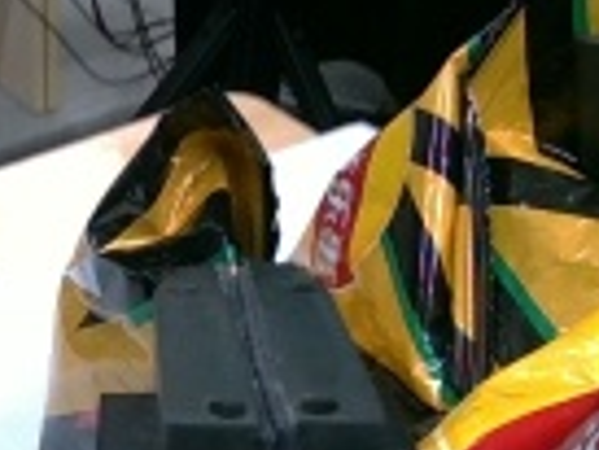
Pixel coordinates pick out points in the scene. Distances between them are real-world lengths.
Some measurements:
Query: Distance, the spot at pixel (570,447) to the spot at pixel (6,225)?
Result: 14.6 inches
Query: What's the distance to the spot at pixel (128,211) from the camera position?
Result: 7.6 inches
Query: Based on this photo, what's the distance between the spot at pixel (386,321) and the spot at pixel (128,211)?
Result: 2.3 inches
